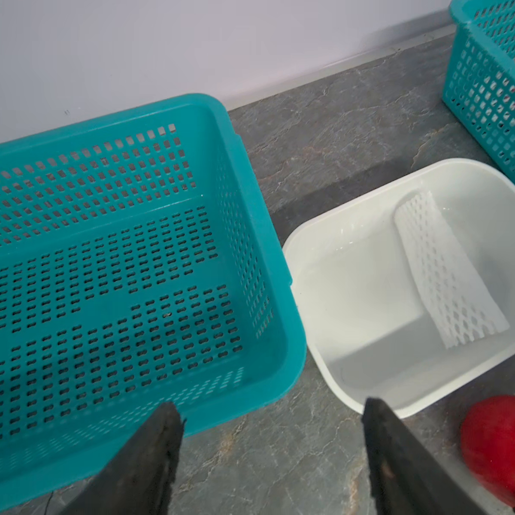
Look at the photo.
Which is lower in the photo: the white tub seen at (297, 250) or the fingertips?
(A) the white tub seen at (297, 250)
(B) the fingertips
B
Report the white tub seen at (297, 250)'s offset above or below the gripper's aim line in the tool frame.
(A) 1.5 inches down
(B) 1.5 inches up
A
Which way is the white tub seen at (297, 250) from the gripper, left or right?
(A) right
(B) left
A
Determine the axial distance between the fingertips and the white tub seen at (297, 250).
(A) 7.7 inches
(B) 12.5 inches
A
